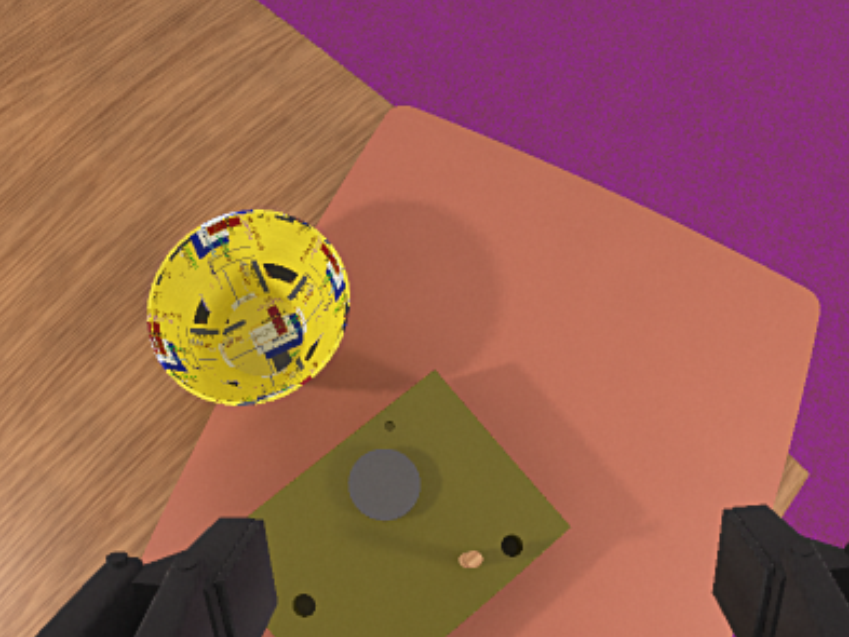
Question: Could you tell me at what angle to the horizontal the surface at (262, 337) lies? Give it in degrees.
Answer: 0 degrees

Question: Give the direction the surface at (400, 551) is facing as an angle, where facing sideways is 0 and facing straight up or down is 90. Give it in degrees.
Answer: 90 degrees

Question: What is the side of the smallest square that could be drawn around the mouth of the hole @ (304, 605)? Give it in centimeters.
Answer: 1.1 centimeters

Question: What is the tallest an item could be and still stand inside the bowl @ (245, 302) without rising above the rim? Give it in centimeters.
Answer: 4.9 centimeters

